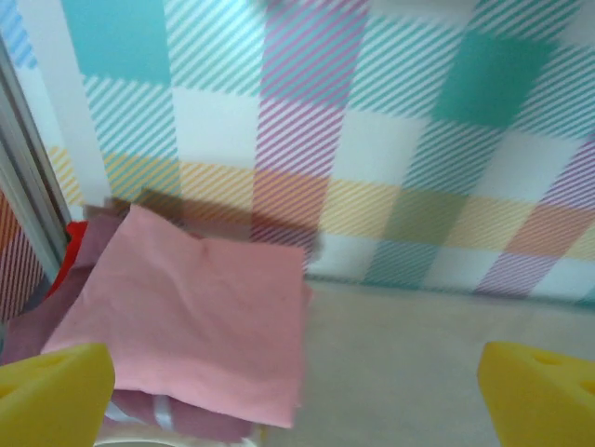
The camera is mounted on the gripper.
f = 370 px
the plain salmon-pink shirt at x=195, y=318 width	21.0 cm.
the plain salmon-pink shirt at x=195, y=318 range from camera	33.7 cm.
the dark pink shirt at x=139, y=414 depth estimate	30.1 cm.
